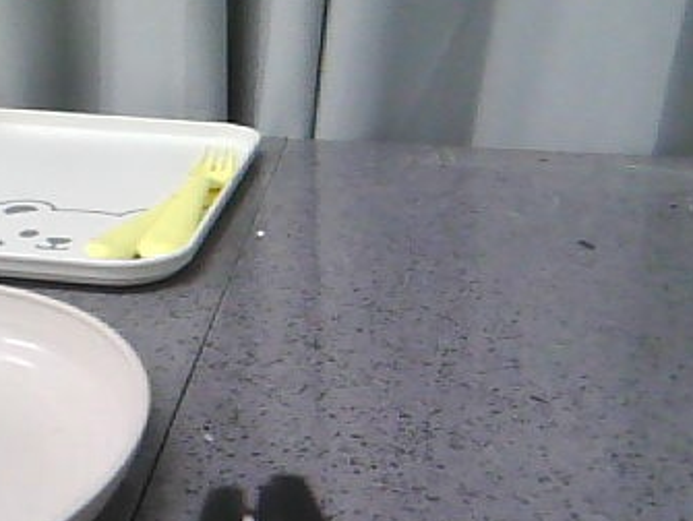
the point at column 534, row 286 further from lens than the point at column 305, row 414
Yes
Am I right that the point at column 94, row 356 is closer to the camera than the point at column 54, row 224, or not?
Yes
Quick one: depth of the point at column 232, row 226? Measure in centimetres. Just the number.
52.0
